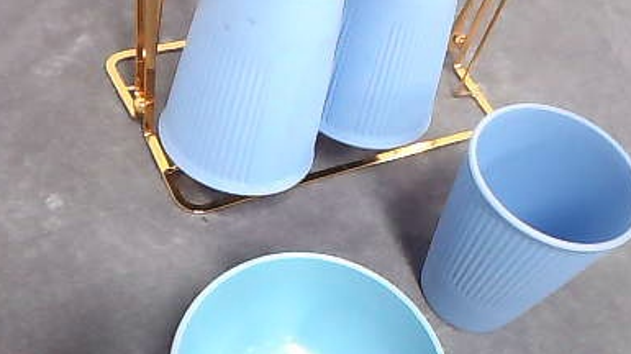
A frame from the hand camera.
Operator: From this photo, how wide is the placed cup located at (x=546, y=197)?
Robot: Maybe 7.7 cm.
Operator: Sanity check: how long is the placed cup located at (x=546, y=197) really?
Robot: Best guess, 11.7 cm.
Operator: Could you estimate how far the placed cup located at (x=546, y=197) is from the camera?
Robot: Maybe 38.9 cm.
